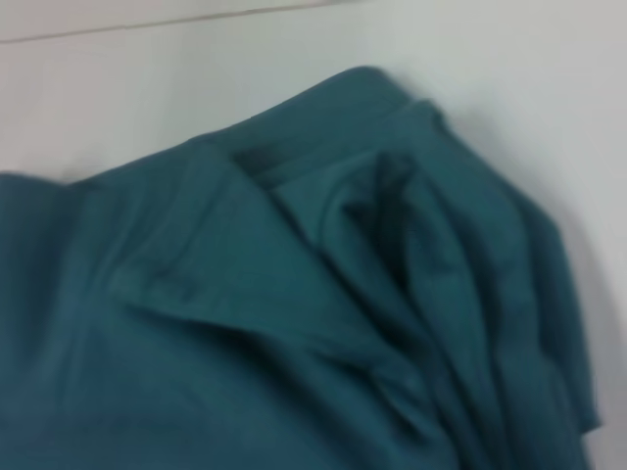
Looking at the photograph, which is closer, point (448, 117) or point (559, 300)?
point (559, 300)

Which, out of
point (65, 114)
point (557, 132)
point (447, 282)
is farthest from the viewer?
point (65, 114)

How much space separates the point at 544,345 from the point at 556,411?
2.6cm

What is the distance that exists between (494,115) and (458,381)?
12.8cm

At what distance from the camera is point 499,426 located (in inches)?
8.55

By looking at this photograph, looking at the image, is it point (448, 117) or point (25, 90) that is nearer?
point (448, 117)

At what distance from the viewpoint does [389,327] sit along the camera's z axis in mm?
232

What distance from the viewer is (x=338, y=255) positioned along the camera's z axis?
239 mm

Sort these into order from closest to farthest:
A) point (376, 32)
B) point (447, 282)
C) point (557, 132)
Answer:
point (447, 282), point (557, 132), point (376, 32)

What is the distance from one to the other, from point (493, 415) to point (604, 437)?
1.71 inches

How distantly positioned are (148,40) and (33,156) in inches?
4.03

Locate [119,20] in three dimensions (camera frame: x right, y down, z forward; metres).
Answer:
(-0.131, -0.143, 0.393)

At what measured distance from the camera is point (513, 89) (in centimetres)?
28.0

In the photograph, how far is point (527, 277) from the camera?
234 mm

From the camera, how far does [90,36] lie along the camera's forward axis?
397mm

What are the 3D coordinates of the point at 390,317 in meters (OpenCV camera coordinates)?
(0.028, 0.031, 0.232)

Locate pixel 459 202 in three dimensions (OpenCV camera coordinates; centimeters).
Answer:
(5.9, -1.5, 24.7)

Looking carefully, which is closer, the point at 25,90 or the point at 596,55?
the point at 596,55

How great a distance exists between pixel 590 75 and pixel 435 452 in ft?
0.588

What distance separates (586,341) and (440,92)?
0.442 feet

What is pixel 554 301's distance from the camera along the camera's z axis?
9.27 inches

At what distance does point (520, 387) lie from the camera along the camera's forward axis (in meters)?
0.221

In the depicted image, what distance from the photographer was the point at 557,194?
0.843 ft
